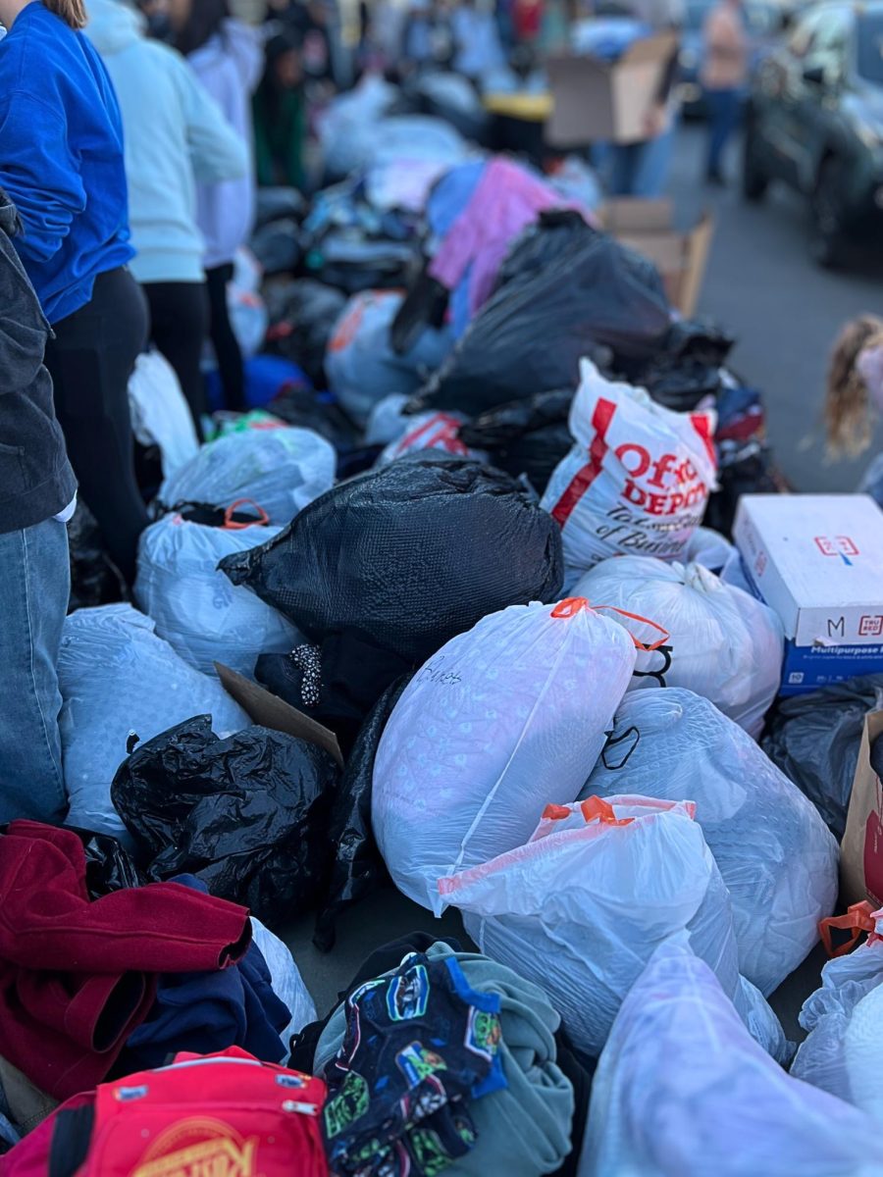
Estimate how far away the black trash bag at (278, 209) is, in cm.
641.4
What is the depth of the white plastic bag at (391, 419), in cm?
361.1
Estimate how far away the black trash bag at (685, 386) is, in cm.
344.3
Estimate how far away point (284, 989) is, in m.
1.848
